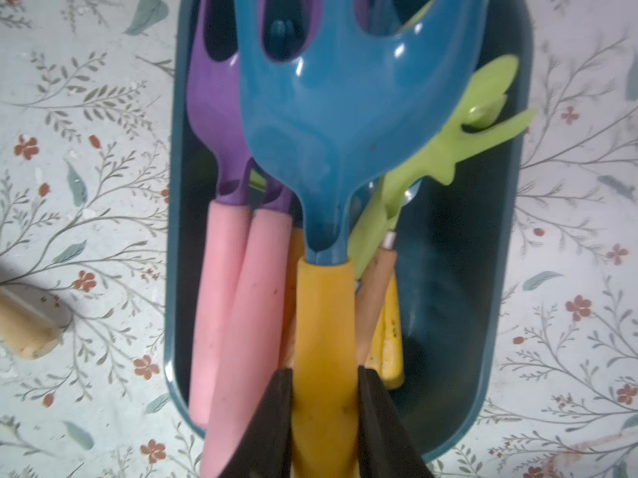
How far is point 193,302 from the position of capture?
14.3 cm

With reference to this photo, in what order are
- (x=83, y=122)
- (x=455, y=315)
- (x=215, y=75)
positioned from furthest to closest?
1. (x=83, y=122)
2. (x=455, y=315)
3. (x=215, y=75)

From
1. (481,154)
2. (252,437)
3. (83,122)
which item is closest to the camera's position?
(252,437)

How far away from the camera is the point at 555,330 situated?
0.201m

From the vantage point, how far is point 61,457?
213 mm

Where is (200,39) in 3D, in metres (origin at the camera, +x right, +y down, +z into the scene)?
(-0.053, -0.084, 0.119)

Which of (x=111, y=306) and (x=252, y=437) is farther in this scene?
(x=111, y=306)

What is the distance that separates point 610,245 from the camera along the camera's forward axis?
194 millimetres

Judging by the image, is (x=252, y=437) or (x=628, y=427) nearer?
(x=252, y=437)

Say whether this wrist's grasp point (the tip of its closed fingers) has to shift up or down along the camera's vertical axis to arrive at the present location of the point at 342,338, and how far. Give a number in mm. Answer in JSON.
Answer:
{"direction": "up", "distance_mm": 22}

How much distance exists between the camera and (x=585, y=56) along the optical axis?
182 mm

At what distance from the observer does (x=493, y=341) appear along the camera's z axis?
0.438 feet

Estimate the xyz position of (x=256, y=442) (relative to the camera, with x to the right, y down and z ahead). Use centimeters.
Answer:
(-1.5, 4.5, 6.4)

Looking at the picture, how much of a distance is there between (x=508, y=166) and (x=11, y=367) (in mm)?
355

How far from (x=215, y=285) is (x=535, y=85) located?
0.242 metres

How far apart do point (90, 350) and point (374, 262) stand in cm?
22.3

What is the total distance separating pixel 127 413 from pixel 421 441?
21.4 cm

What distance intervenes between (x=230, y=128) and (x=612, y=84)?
0.263 m

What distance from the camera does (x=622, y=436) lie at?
209 mm

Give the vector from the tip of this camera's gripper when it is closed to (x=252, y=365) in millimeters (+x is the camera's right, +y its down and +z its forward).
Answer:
(-30, -1, 14)

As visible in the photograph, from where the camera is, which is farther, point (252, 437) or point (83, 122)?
point (83, 122)

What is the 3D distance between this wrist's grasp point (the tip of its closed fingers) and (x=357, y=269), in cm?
4.5

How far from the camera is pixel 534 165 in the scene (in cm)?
18.9

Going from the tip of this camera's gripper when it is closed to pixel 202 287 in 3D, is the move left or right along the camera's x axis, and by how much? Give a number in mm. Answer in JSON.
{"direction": "left", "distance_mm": 55}

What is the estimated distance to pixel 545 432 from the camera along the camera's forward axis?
209 mm

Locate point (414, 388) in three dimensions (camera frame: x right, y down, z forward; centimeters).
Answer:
(6.3, 9.2, 17.7)

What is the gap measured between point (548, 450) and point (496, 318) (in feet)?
0.560
